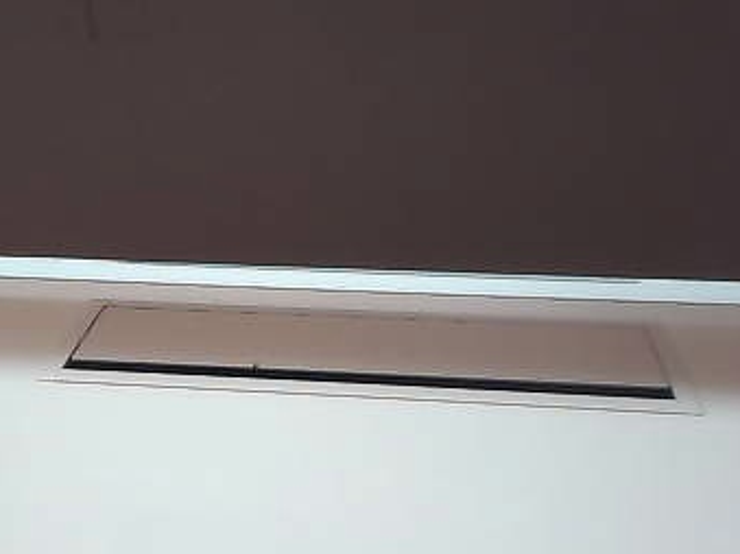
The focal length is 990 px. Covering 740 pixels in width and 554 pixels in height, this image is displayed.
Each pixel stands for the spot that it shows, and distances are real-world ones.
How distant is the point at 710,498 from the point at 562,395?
0.377 ft

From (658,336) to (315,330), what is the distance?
0.226m

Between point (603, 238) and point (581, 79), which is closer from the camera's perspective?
point (581, 79)

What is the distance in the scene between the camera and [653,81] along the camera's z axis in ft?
2.121

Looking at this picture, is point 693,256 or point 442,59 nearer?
point 442,59

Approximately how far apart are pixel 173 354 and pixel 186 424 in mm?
86

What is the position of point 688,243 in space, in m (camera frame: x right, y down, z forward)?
(0.213, -0.022, 0.694)

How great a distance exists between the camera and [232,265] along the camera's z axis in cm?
71.8

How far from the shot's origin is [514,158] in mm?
672

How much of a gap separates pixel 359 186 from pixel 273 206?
6.2 centimetres

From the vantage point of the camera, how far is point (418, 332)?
67.2 centimetres

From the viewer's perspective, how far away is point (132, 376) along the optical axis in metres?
0.607

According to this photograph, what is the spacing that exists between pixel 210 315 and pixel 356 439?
7.38 inches

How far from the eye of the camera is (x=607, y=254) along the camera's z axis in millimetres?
700

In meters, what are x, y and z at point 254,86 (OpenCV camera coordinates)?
(-0.076, -0.126, 0.660)

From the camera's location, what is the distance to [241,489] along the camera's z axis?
50.1 centimetres

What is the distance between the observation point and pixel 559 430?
56.3cm

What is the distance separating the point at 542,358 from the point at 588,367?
0.028 meters

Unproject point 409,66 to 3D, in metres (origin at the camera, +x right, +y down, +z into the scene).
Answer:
(0.024, -0.134, 0.649)

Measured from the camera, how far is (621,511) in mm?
495

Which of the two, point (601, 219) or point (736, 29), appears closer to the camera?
point (736, 29)
